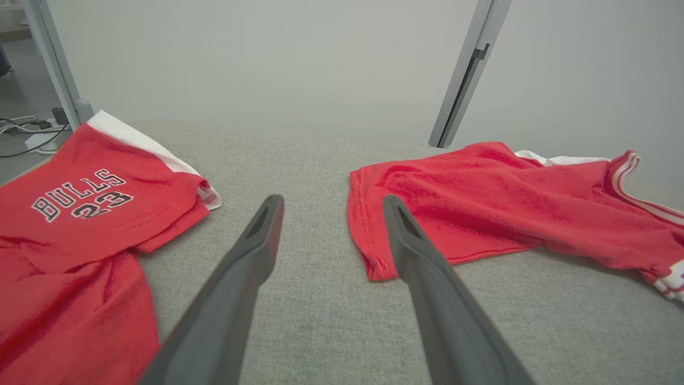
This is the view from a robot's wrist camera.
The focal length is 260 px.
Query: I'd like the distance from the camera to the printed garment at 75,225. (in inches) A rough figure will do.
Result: Roughly 7 in.
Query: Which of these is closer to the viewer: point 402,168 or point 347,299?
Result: Point 347,299.
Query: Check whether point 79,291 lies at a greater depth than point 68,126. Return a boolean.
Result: False
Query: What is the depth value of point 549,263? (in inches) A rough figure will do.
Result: Roughly 9 in.
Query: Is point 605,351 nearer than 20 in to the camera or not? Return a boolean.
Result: True
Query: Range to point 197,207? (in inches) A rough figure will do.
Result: Roughly 9 in.
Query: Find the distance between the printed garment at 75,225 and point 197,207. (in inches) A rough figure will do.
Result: Roughly 3 in.
